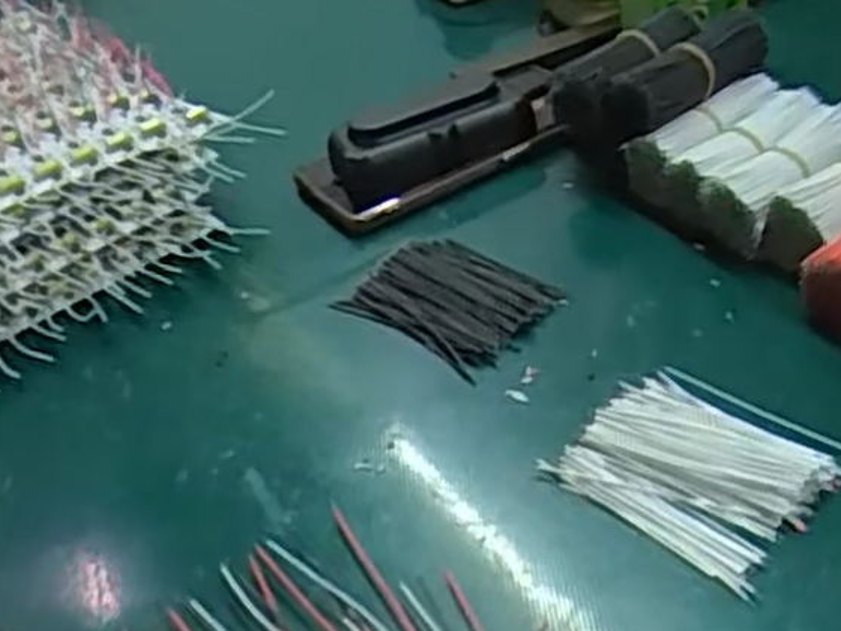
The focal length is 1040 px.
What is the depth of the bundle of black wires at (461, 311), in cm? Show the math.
Endpoints: (331, 307), (564, 294)
Physical span ~ 10.5 cm
Span in pixels = sqrt((564 - 331)**2 + (307 - 294)**2) = 233 px
Distance from the camera = focal length * physical span / span in pixels = 1040 * 10.5 / 233 = 46.9 cm
